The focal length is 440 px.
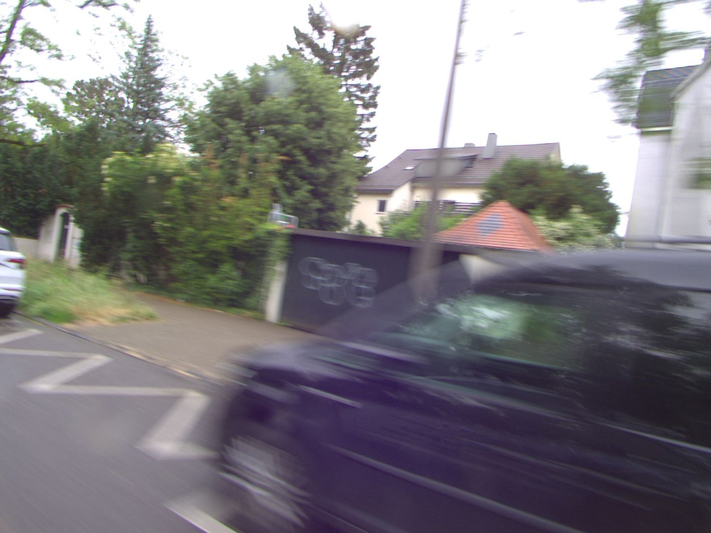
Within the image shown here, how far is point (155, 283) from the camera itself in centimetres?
1401

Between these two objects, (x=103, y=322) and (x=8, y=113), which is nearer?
(x=103, y=322)

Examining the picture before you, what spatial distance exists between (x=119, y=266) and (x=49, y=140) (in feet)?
21.8

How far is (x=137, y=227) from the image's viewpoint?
13.4 meters

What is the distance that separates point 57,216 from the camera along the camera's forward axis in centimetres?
1891

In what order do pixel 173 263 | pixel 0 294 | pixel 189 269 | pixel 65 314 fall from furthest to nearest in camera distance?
pixel 173 263, pixel 189 269, pixel 65 314, pixel 0 294

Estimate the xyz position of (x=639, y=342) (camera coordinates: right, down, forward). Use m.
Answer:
(1.08, 0.28, 1.64)

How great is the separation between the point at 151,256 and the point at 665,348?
14012 millimetres

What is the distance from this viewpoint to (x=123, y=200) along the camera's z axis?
45.9ft

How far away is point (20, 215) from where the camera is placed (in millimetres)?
18343

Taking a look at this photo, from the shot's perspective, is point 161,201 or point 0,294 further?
point 161,201

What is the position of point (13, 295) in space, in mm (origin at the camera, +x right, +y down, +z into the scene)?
(-5743, 467, 7507)

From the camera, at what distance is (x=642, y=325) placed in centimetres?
167

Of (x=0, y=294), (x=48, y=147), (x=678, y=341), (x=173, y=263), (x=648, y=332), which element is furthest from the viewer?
(x=48, y=147)

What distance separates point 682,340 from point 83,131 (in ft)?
75.0

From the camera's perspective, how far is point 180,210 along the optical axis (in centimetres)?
1225

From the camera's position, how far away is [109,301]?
9220 mm

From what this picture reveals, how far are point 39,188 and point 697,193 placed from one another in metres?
22.0

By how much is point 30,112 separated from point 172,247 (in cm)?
770

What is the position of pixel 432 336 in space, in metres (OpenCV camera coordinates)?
(0.65, 0.57, 3.66)

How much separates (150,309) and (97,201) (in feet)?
23.9

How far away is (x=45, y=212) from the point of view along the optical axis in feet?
62.6

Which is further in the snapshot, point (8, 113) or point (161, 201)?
point (8, 113)
